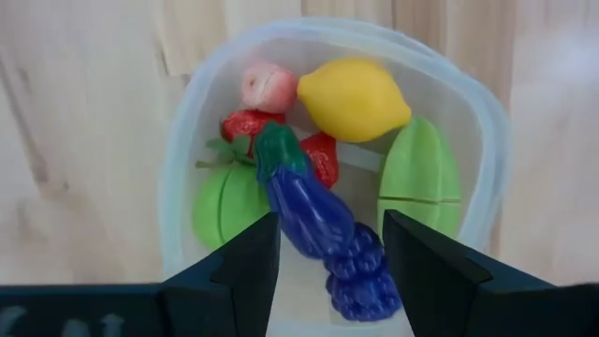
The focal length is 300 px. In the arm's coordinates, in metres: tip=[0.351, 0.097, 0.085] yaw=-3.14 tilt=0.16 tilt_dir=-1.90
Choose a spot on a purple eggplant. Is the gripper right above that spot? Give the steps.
Purple eggplant: pixel (314, 211)
Going straight down, the gripper lands at: (320, 198)
Error right in the picture ≈ -0.003 m
Error up in the picture ≈ -0.005 m
Picture right, in the arm's axes = (cos(yaw), sin(yaw)) = (cos(-3.14), sin(-3.14)) = (-1.000, -0.002)
Picture up, in the arm's axes = (-sin(yaw), cos(yaw)) = (0.002, -1.000)
Move = error right × picture right + error up × picture up = -0.003 × (-1.000, -0.002) + (-0.005) × (0.002, -1.000) = (0.003, 0.005) m
Goal = tip + move = (0.351, 0.097) + (0.003, 0.005) = (0.354, 0.102) m
Length of the move = √(0.003² + 0.005²) = 0.006 m
Lined up (within 0.02 m)? 0.006 < 0.02, so yes
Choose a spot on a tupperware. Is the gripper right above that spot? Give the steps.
Tupperware: pixel (487, 159)
Going straight down, the gripper lands at: (320, 198)
Error right in the picture ≈ 0.090 m
Error up in the picture ≈ 0.016 m
Picture right, in the arm's axes = (cos(yaw), sin(yaw)) = (cos(-3.14), sin(-3.14)) = (-1.000, -0.002)
Picture up, in the arm's axes = (-sin(yaw), cos(yaw)) = (0.002, -1.000)
Move = error right × picture right + error up × picture up = 0.090 × (-1.000, -0.002) + 0.016 × (0.002, -1.000) = (-0.090, -0.016) m
Goal = tip + move = (0.351, 0.097) + (-0.090, -0.016) = (0.261, 0.081) m
Length of the move = √((-0.090)² + (-0.016)²) = 0.091 m
Lined up (within 0.02 m)? 0.091 ≥ 0.02, so no
